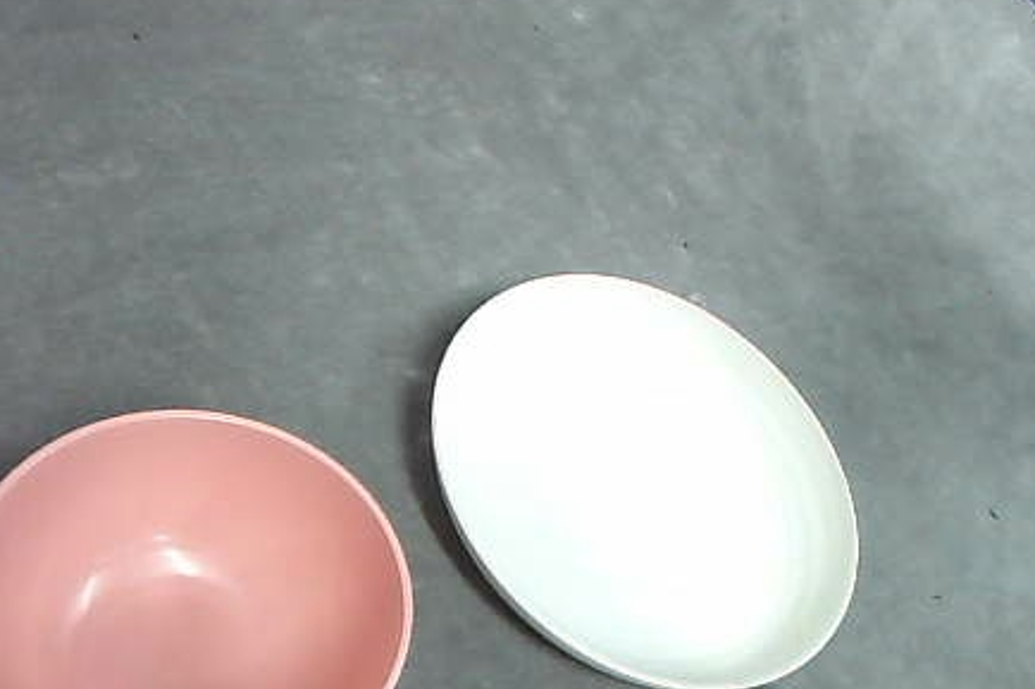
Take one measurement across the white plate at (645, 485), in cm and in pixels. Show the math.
True size ≈ 19.8 cm
Edges: (474, 315), (813, 654)
Size in the image = √((813 − 474)² + (654 − 315)²) = 479 px
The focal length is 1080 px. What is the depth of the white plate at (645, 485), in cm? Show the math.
Distance from the camera = focal length × true size / size in the image = 1080 × 19.8 / 479 = 44.6 cm
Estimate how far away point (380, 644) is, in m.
0.334
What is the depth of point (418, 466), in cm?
42.8
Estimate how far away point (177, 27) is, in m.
0.488
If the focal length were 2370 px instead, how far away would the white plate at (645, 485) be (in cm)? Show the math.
Distance from the camera = focal length × true size / size in the image = 2370 × 19.8 / 479 = 98.0 cm
